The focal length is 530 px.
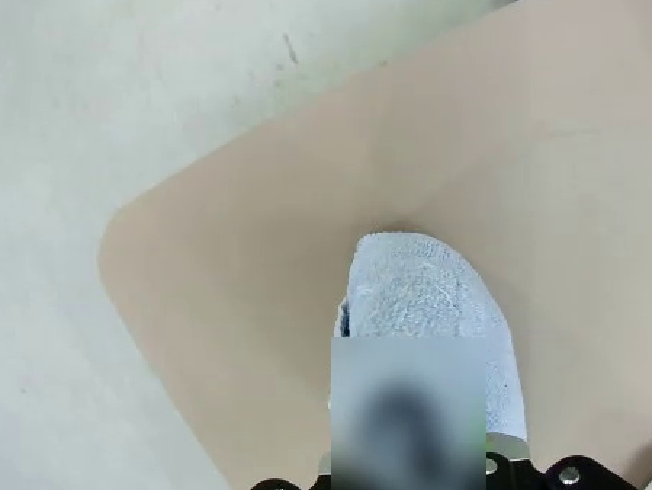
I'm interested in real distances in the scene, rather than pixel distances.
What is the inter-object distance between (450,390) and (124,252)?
0.264m

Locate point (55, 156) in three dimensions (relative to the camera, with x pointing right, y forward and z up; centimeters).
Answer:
(-72.1, 126.7, 23.8)

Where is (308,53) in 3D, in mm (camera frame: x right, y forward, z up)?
(-42, 1103, 419)

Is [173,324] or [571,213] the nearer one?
[571,213]

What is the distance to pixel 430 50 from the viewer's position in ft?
0.839

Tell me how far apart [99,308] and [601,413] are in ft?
4.381

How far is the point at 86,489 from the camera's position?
5.101 feet

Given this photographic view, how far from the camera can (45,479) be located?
1589 mm

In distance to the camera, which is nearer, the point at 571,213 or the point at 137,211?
the point at 571,213

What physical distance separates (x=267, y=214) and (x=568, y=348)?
0.623 feet

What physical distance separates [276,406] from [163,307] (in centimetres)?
9.4

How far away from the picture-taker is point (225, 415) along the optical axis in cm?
32.9

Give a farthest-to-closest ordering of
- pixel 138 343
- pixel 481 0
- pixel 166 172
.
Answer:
pixel 166 172, pixel 481 0, pixel 138 343

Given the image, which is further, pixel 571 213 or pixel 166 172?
pixel 166 172

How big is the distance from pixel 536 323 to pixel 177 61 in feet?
3.600

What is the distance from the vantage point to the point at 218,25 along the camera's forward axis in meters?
1.117

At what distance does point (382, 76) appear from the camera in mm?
263

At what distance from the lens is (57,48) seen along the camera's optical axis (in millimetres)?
1193

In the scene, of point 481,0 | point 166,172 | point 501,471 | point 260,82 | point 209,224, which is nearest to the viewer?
point 501,471

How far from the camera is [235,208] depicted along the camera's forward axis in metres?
0.294

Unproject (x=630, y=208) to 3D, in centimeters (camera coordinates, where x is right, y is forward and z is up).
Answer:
(16.7, 25.5, 2.1)

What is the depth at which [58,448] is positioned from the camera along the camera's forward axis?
1.529 meters

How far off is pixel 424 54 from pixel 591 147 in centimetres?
10.1
